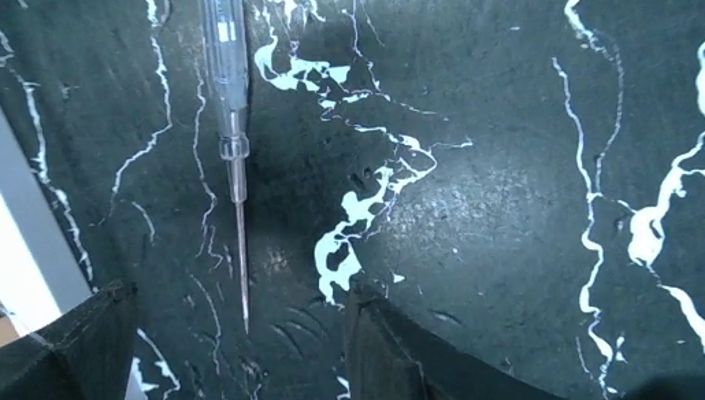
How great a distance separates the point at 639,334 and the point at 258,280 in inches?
5.50

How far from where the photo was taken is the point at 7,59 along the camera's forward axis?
0.623 feet

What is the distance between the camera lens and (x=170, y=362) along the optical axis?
221 mm

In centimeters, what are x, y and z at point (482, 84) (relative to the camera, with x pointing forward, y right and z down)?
(20.2, 4.1, -3.7)

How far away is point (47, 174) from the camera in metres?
0.200

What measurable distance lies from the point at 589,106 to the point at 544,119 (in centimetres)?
1.5

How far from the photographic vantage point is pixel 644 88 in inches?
8.11

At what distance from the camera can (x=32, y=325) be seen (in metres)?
0.188

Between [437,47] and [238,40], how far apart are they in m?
0.064

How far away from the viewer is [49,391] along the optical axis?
0.080m

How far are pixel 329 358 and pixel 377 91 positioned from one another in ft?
0.328

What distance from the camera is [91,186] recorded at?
7.97 inches

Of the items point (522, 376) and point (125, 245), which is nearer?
point (125, 245)

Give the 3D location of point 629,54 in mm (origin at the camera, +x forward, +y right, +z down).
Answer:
(203, 86, -46)

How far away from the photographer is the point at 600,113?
207 mm

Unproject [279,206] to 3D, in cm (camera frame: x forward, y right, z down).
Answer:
(20.8, -2.6, 0.2)

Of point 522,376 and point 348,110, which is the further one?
point 522,376

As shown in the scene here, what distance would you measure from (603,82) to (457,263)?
7.5 cm

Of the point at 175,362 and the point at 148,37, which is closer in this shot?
the point at 148,37

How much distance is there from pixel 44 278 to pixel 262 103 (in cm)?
9.4

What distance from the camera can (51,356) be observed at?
0.087 meters
